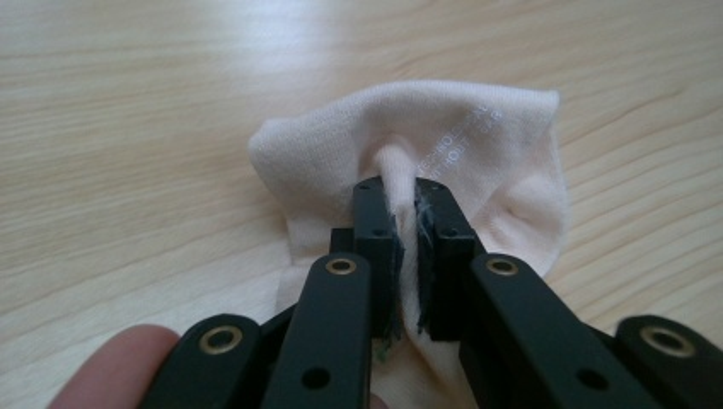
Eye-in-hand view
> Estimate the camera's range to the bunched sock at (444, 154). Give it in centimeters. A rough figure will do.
The camera is 10 cm from the bunched sock at (444, 154).
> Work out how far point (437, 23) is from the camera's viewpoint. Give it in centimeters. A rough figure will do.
The camera is 18 cm from point (437, 23).
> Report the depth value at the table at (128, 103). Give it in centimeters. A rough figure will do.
About 13 cm from the camera.
